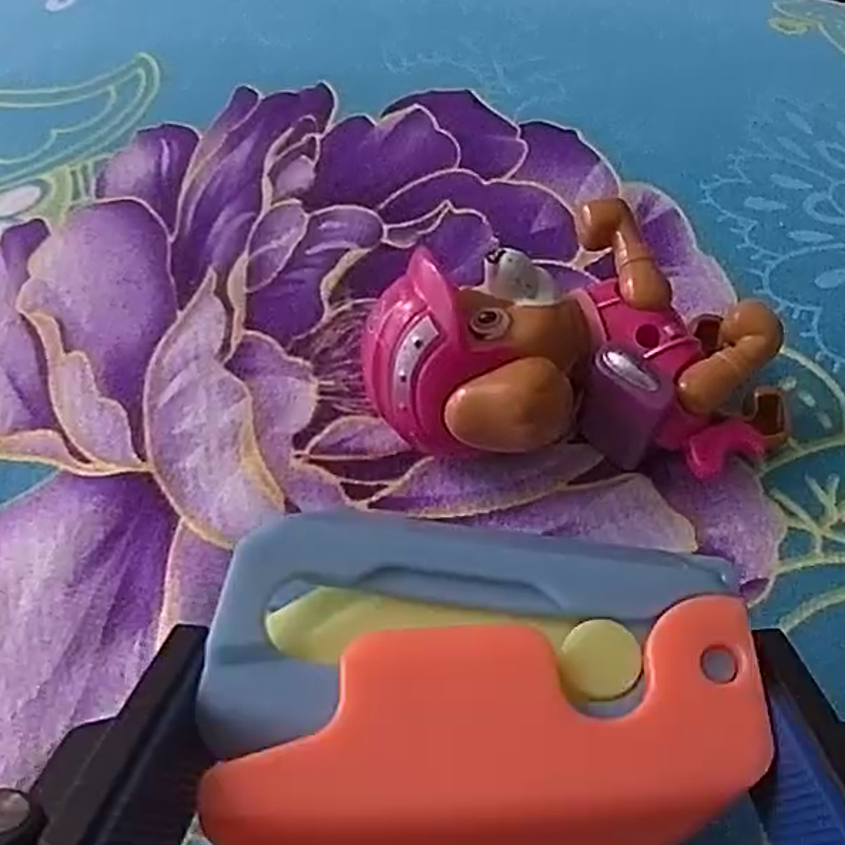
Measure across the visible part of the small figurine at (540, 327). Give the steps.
Physical span ~ 7.8 cm
Edges: (372, 312), (778, 349)
Span in the image = sqrt((778 - 372)**2 + (349 - 312)**2) = 408 px
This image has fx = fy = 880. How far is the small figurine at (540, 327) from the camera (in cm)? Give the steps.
Distance = focal length * physical span / span in the image = 880 * 7.8 / 408 = 16.8 cm
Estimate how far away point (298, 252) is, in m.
0.208
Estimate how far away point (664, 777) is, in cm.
9.3
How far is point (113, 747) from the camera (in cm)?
8.4
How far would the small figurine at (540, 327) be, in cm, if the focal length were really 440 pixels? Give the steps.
Distance = focal length * physical span / span in the image = 440 * 7.8 / 408 = 8.4 cm
